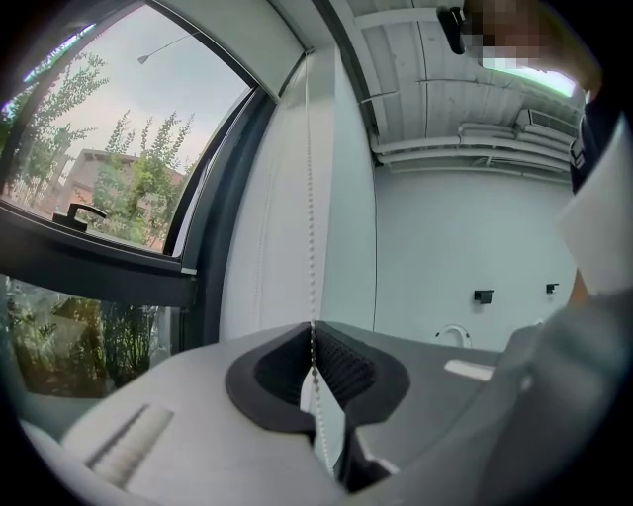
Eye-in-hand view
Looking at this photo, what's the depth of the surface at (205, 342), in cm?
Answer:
The surface at (205, 342) sits 23.6 centimetres from the camera.
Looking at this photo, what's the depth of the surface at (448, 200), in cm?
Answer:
The surface at (448, 200) sits 135.3 centimetres from the camera.
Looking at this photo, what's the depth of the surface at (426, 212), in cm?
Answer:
The surface at (426, 212) sits 143.3 centimetres from the camera.
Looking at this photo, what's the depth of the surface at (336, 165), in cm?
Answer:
The surface at (336, 165) sits 23.1 centimetres from the camera.
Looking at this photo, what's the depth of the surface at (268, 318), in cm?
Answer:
The surface at (268, 318) sits 21.1 centimetres from the camera.
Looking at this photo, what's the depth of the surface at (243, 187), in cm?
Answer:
The surface at (243, 187) sits 32.5 centimetres from the camera.
